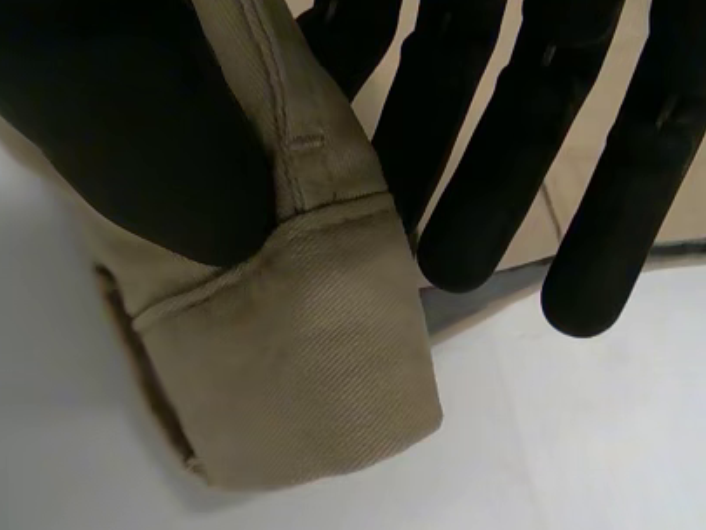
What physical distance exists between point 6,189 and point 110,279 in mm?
30

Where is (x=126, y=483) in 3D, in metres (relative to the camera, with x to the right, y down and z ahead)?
(-0.051, 0.049, 0.151)

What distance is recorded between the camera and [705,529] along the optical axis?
0.267m

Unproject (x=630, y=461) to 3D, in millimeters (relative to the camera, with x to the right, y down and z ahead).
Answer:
(105, 74, 253)

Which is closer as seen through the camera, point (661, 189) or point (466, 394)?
point (661, 189)

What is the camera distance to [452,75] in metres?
0.134

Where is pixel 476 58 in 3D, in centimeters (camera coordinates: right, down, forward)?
(2.4, -4.0, 13.5)

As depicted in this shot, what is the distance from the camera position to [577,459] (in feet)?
0.774

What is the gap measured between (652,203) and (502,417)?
120 millimetres

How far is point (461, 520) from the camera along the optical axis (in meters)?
0.199

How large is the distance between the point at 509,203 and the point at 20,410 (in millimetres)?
110

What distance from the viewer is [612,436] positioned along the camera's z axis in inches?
9.88

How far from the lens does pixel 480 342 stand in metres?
0.228

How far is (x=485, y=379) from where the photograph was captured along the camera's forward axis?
22.3 centimetres

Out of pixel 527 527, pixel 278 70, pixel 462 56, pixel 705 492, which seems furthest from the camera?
pixel 705 492

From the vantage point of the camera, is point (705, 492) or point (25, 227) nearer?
point (25, 227)

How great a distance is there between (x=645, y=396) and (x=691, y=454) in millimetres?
35

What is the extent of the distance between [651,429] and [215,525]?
185 mm

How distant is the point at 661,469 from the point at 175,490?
0.642 feet

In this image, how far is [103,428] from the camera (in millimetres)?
152

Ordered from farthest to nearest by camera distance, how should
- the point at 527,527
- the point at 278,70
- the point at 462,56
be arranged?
the point at 527,527 > the point at 462,56 > the point at 278,70

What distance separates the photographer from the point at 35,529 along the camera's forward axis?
139 millimetres
